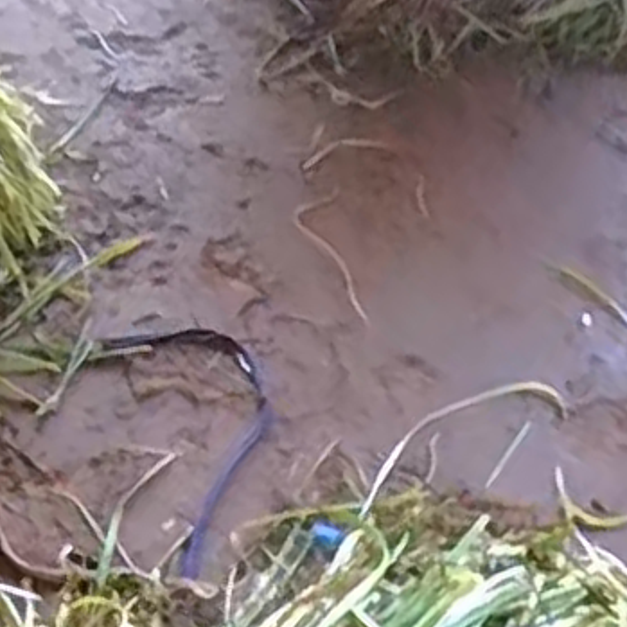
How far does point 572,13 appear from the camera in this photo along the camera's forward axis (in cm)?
172.3

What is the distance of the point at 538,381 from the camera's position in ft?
3.896

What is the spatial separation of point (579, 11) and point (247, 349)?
2.742 feet

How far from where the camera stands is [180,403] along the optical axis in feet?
3.718

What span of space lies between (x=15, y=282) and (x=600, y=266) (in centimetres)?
67.9

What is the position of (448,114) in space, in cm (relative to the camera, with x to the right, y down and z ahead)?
(18.2, -27.0, 158.9)

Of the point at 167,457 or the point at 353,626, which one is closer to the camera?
the point at 353,626

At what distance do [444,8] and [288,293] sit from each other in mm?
653

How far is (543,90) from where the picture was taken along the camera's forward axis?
1.647 meters

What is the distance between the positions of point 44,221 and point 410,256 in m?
0.436

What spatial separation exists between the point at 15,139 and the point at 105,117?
10.60 inches

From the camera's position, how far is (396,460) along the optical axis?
107.4cm

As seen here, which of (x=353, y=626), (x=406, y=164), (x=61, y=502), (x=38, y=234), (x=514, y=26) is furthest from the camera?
(x=514, y=26)

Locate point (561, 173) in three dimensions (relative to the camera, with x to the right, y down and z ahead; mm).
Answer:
(317, -178, 1503)

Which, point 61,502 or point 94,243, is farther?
point 94,243

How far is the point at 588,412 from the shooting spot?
45.72 inches

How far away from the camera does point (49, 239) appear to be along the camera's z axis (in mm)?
1277

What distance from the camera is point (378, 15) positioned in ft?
5.634

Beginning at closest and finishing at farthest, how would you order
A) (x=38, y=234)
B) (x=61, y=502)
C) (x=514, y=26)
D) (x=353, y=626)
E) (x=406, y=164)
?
(x=353, y=626) → (x=61, y=502) → (x=38, y=234) → (x=406, y=164) → (x=514, y=26)

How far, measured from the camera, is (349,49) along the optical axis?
1.678 m

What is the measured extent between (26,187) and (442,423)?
53.9cm

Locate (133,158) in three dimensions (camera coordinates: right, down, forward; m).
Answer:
(-0.231, -0.197, 1.438)

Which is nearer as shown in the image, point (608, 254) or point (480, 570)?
point (480, 570)
